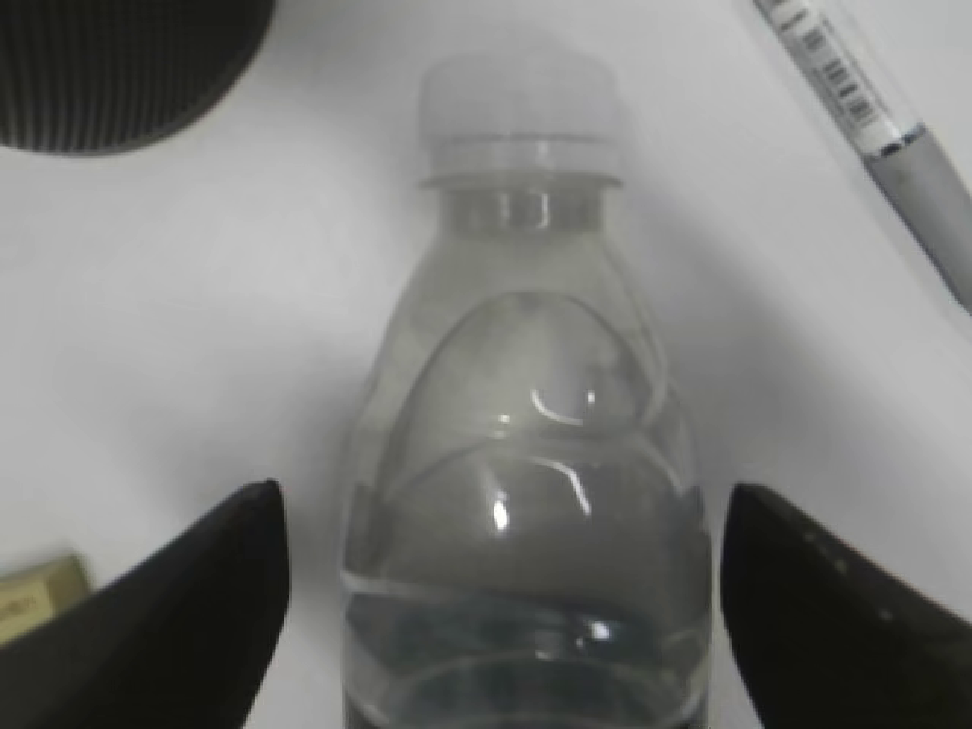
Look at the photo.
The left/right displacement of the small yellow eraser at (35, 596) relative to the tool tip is 86 mm left.
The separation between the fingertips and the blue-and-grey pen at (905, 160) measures 101 mm.
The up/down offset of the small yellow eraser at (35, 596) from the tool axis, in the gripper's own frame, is 23 mm down.
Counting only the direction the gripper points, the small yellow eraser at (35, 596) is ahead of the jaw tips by 12 mm.
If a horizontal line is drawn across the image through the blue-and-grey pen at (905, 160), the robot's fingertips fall below it.
